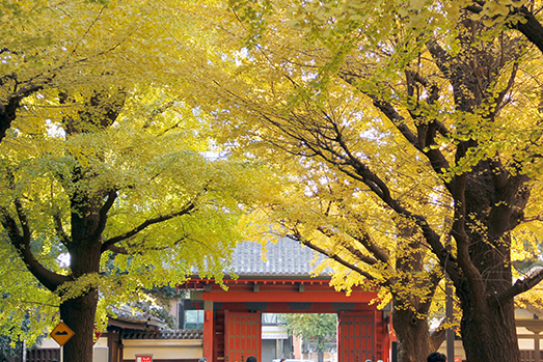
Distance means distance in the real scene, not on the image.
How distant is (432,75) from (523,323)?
20.2 m

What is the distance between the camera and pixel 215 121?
1003 cm

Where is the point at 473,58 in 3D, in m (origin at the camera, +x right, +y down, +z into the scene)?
(2.66, -1.61, 8.80)

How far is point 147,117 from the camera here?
15388 millimetres

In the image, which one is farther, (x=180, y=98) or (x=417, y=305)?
(x=417, y=305)

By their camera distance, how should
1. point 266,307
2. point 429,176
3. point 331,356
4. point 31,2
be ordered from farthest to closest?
point 331,356 > point 266,307 > point 429,176 > point 31,2

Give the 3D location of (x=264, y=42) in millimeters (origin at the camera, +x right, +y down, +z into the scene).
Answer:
(-96, -1869, 9070)

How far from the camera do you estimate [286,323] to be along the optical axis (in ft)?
176

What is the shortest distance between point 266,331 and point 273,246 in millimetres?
22342

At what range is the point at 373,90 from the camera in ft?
25.7

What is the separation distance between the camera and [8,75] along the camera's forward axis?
9.17m

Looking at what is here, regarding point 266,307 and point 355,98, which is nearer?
point 355,98

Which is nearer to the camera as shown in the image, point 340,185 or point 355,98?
point 355,98

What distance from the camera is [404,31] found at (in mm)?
8259

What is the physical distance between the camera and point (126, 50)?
10.0 meters

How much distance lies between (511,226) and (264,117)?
4.26m

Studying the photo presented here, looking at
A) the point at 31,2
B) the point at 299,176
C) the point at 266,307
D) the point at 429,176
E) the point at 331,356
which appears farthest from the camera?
the point at 331,356

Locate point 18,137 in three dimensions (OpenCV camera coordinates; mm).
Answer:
(-4681, -806, 12623)

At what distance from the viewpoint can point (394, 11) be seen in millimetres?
6347

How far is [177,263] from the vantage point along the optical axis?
17095 mm

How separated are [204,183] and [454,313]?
21.9 feet

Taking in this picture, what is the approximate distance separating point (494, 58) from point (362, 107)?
223cm

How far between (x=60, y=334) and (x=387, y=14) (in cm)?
1146
